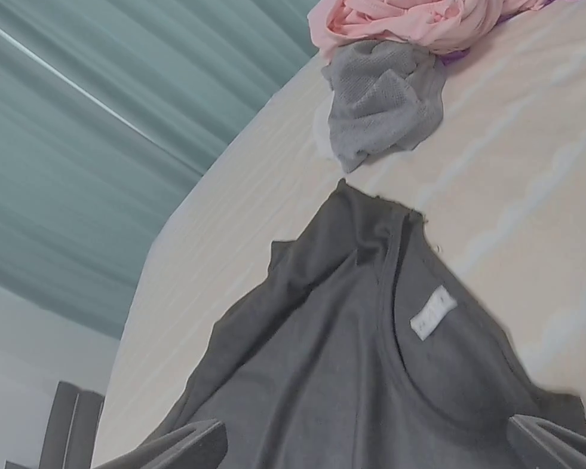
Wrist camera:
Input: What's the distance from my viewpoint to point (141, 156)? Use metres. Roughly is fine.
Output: About 1.54 m
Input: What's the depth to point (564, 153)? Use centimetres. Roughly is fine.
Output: About 16 cm
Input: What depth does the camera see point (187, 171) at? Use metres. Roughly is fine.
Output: About 1.61 m
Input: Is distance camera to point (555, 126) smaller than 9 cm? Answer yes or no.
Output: No
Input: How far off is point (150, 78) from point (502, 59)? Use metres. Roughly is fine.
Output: About 1.47 m
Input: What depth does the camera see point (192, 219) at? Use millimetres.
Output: About 962 mm
